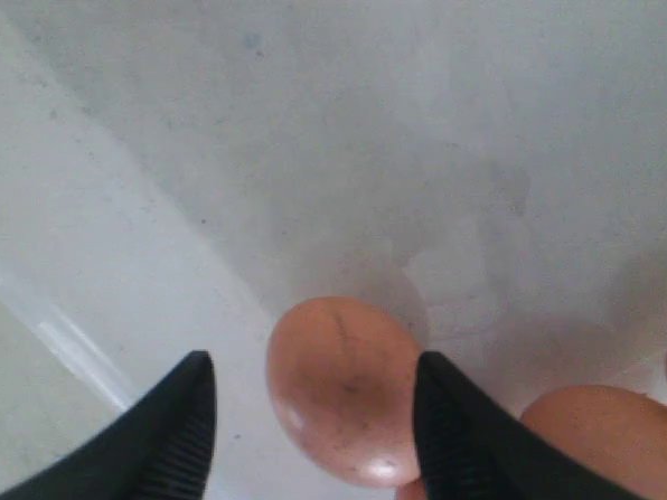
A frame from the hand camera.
depth of the brown egg at (341, 357) (m) = 0.14
